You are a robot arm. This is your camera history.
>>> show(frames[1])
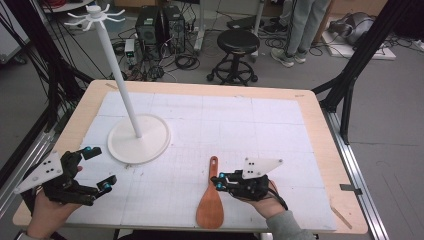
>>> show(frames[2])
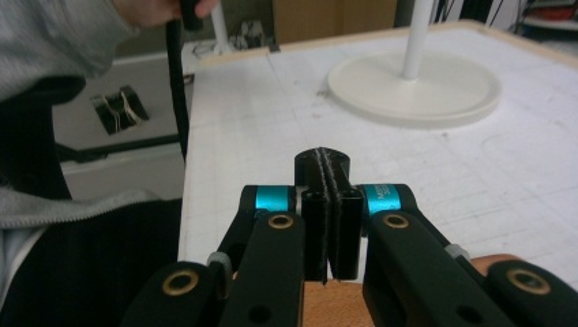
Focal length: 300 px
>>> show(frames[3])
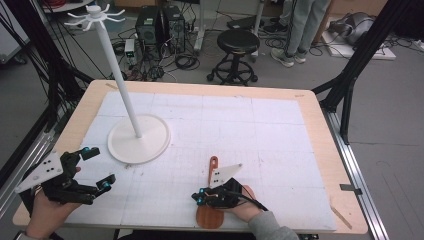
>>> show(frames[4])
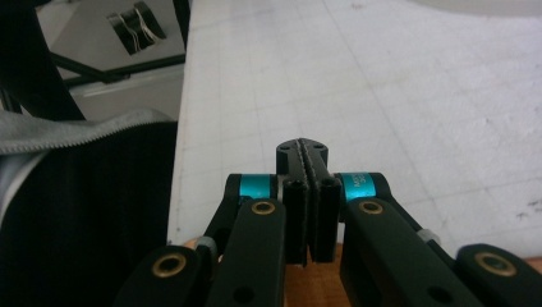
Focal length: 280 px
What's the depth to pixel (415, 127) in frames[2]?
0.30 meters

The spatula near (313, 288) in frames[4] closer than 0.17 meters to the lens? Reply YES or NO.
YES

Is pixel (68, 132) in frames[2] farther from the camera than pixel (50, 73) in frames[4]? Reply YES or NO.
YES

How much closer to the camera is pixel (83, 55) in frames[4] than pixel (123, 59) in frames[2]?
0.86 meters

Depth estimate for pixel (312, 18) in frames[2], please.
1.76 meters

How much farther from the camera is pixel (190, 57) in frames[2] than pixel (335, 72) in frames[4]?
1.96 meters

